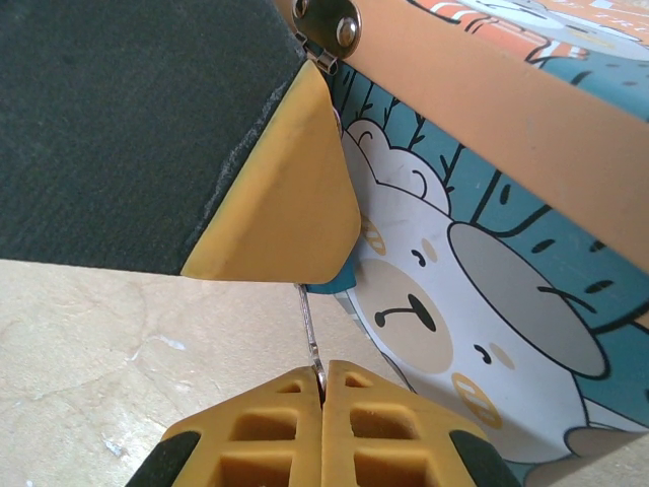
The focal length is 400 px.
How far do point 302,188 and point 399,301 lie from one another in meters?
0.041

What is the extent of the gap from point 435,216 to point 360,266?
0.097 ft

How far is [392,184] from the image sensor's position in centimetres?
8.0

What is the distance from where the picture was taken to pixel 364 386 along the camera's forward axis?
3.20 inches

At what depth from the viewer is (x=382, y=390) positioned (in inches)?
3.09

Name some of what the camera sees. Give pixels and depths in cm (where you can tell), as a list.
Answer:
- padlock (334, 281)
- beige table (102, 355): 18.6 cm
- key (309, 329)
- bear-print tin (487, 305): 7.2 cm

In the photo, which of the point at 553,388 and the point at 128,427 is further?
the point at 128,427

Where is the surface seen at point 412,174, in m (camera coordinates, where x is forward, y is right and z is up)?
(0.075, 0.017, 0.013)

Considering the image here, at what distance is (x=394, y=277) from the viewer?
9.0 centimetres

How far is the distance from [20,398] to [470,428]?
0.206 metres

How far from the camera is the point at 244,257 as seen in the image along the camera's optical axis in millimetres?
61

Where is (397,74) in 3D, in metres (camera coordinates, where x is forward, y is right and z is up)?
(0.070, 0.013, 0.029)

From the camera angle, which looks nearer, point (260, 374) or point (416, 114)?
point (416, 114)

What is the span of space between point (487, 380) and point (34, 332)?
0.704ft

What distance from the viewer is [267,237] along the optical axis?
63 mm

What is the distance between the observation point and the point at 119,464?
16.1cm

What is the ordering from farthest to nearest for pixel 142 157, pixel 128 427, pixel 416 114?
1. pixel 128 427
2. pixel 416 114
3. pixel 142 157

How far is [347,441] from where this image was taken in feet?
0.202
